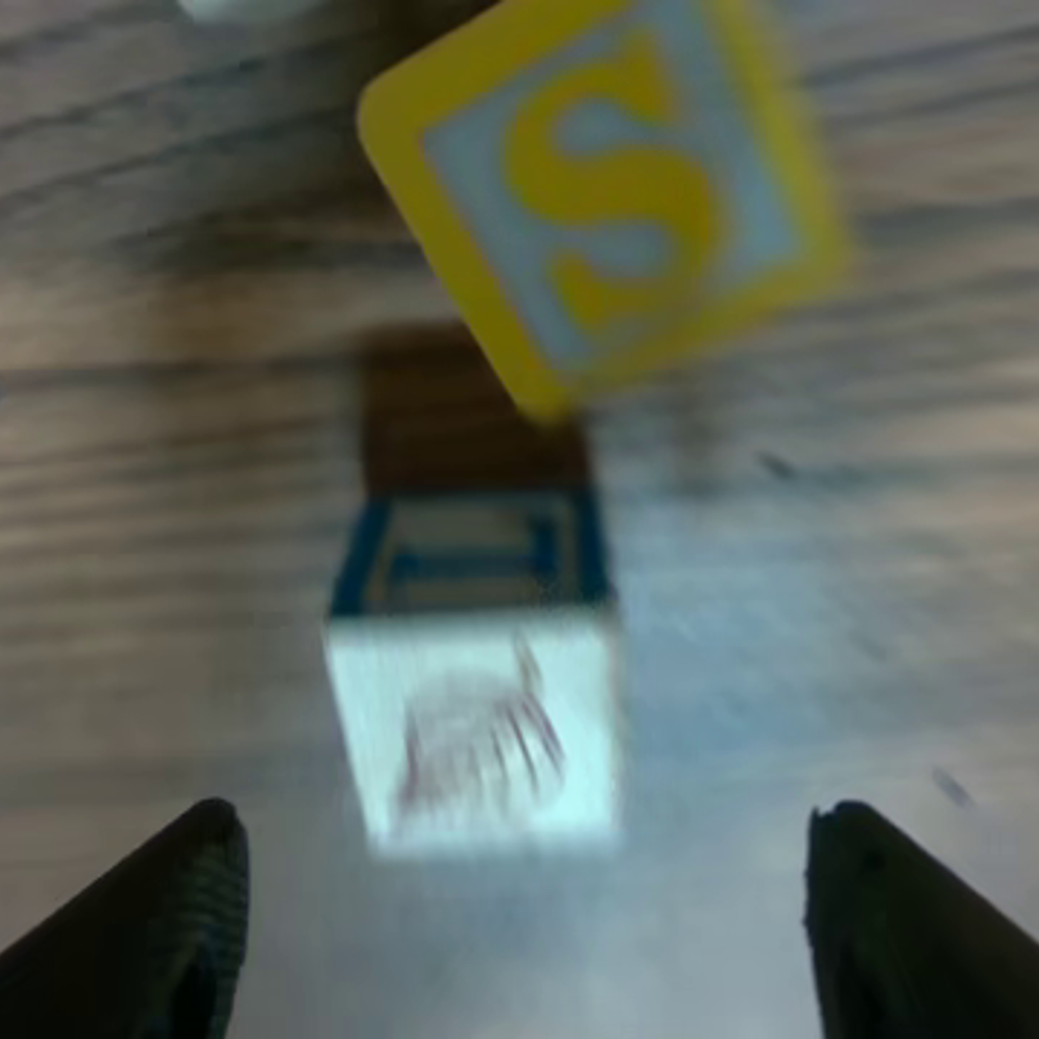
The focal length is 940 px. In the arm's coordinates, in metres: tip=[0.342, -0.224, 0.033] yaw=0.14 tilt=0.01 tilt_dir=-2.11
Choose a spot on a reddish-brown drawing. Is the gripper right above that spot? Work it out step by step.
Reddish-brown drawing: pixel (489, 763)
Where the gripper would land: (511, 803)
Gap right in the picture ~ -0.002 m
Gap up in the picture ~ 0.005 m
Picture right, in the arm's axes = (cos(yaw), sin(yaw)) = (cos(0.14), sin(0.14)) = (0.990, 0.140)
Picture up, in the arm's axes = (-sin(yaw), cos(yaw)) = (-0.140, 0.990)
Move = gap right * picture right + gap up * picture up = -0.002 * (0.990, 0.140) + 0.005 * (-0.140, 0.990) = (-0.003, 0.005) m
Goal = tip + move = (0.342, -0.224) + (-0.003, 0.005) = (0.339, -0.219) m
Length of the move = sqrt((-0.003)**2 + 0.005**2) = 0.006 m
Lined up (within 0.02 m)? 0.006 < 0.02, so yes
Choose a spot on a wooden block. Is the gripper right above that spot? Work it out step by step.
Wooden block: pixel (474, 619)
Where the gripper would land: (511, 803)
Gap right in the picture ~ -0.004 m
Gap up in the picture ~ 0.023 m
Picture right, in the arm's axes = (cos(yaw), sin(yaw)) = (cos(0.14), sin(0.14)) = (0.990, 0.140)
Picture up, in the arm's axes = (-sin(yaw), cos(yaw)) = (-0.140, 0.990)
Move = gap right * picture right + gap up * picture up = -0.004 * (0.990, 0.140) + 0.023 * (-0.140, 0.990) = (-0.007, 0.022) m
Goal = tip + move = (0.342, -0.224) + (-0.007, 0.022) = (0.335, -0.202) m
Length of the move = sqrt((-0.007)**2 + 0.022**2) = 0.023 m
Lined up (within 0.02 m)? 0.023 >= 0.02, so no
